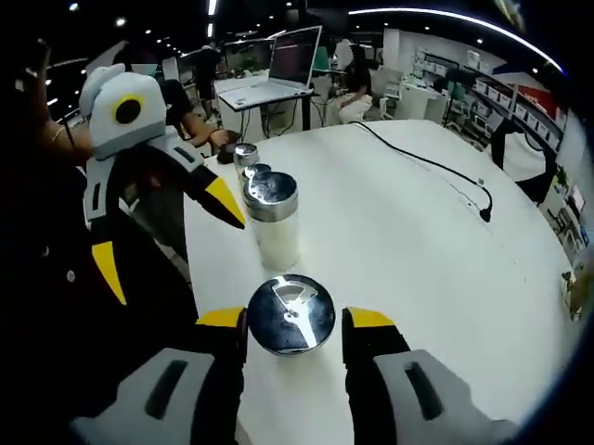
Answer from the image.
Tell me the distance from the camera to the seasoning bottle at column 290, row 314. No need to be exact. -> 4 inches
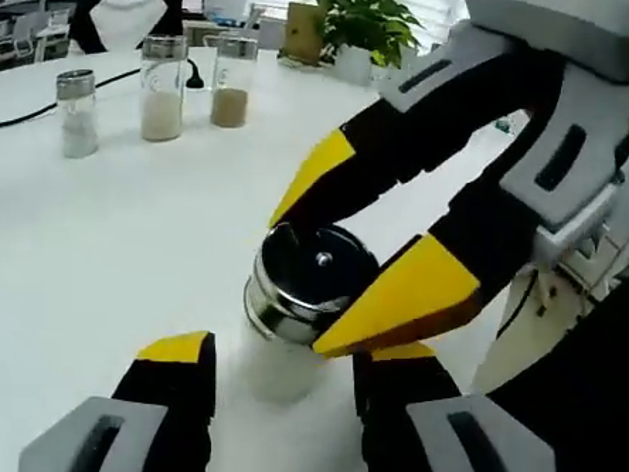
Tell me the distance from the camera to the seasoning bottle at column 303, row 279. No need to be exact. -> 4 inches
